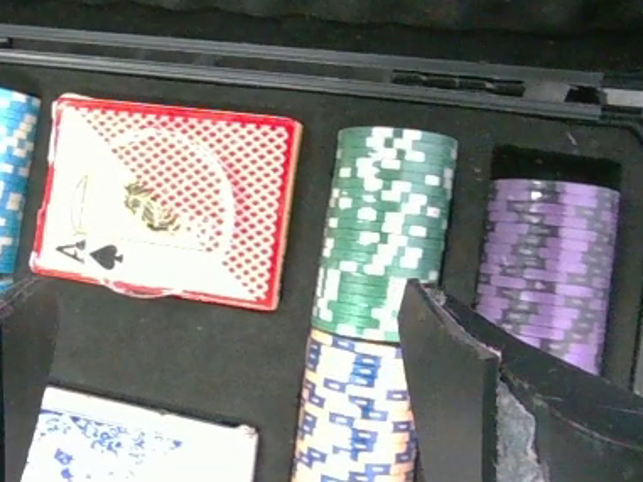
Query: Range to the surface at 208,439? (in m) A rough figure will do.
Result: approximately 0.25 metres
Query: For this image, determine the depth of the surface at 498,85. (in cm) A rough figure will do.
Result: approximately 24 centimetres
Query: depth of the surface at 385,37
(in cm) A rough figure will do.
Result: approximately 25 centimetres
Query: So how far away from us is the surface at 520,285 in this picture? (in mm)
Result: approximately 229 millimetres
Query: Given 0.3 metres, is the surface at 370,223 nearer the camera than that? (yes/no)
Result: yes
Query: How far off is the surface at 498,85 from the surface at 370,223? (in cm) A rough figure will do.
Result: approximately 6 centimetres
